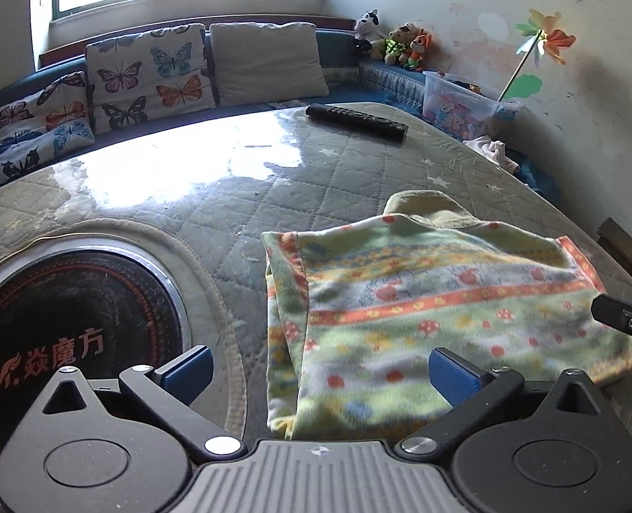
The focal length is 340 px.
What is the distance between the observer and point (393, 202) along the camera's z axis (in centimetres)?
30.3

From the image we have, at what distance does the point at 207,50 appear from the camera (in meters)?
1.407

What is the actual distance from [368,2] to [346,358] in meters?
2.456

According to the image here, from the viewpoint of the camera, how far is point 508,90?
1.104 m

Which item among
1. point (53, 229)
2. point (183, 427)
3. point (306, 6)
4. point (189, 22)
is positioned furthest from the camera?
point (306, 6)

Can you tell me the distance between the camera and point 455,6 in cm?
130.7

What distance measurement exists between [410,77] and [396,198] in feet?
5.167

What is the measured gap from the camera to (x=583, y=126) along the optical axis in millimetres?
1002

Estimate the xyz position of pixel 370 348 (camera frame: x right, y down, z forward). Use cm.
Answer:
(3.2, 5.3, 18.8)

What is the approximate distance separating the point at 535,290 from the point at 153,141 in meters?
0.487

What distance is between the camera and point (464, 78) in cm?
146.5

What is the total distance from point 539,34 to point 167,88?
164.3 centimetres

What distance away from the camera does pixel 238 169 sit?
367 millimetres

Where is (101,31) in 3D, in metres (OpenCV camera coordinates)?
(-1.422, -1.505, 1.504)

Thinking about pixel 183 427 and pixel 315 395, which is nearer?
pixel 183 427

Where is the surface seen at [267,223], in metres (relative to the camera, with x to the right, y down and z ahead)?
(-0.043, -0.029, 0.297)

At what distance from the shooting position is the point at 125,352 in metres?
0.189

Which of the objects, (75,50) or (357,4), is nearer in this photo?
(75,50)

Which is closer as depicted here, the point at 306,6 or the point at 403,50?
the point at 403,50

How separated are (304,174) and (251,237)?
0.402 feet

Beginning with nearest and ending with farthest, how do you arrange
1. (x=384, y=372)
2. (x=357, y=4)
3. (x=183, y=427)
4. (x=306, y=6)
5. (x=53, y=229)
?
1. (x=183, y=427)
2. (x=384, y=372)
3. (x=53, y=229)
4. (x=357, y=4)
5. (x=306, y=6)

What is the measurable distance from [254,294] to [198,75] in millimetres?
1563

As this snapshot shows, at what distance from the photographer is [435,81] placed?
1.325 metres
